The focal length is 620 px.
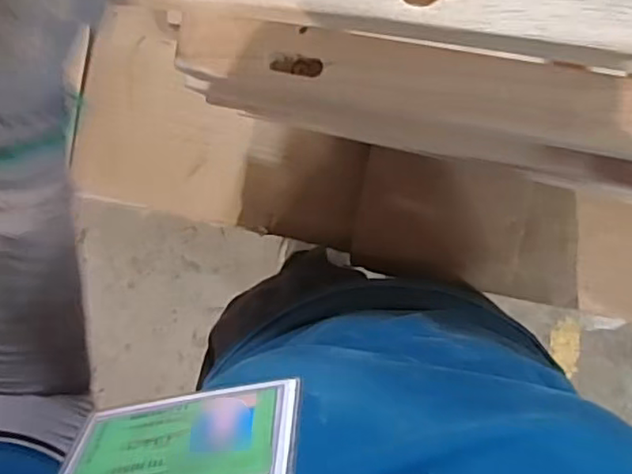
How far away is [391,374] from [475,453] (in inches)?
1.95

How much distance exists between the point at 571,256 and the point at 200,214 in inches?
15.17

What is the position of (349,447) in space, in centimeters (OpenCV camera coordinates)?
(1.3, 8.3, 24.5)

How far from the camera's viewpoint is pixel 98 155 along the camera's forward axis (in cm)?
67.8

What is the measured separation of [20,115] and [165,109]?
492 millimetres

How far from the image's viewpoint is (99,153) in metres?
0.677

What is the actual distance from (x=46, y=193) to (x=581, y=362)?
50.73 inches

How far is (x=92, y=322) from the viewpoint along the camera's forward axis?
142.5 centimetres

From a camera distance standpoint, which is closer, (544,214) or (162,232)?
(544,214)

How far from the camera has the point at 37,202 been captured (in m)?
0.246

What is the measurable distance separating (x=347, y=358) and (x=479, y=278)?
393mm

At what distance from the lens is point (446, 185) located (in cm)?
64.4

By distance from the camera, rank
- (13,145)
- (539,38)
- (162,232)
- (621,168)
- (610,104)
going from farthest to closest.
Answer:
(162,232) → (621,168) → (610,104) → (539,38) → (13,145)

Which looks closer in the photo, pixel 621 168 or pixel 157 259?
pixel 621 168

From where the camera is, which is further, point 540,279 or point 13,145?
point 540,279

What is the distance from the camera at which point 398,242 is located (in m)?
0.656

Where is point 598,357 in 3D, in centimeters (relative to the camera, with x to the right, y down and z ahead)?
(59.8, 25.6, 134.9)

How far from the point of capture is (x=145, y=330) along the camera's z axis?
57.20 inches

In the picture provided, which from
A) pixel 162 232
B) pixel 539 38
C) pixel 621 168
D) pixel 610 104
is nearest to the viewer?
pixel 539 38

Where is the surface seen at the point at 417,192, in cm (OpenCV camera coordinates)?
(10.4, -4.5, 64.9)

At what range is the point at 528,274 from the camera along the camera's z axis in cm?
63.5

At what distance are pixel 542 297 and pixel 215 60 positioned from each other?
451 millimetres

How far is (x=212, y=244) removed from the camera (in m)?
1.417
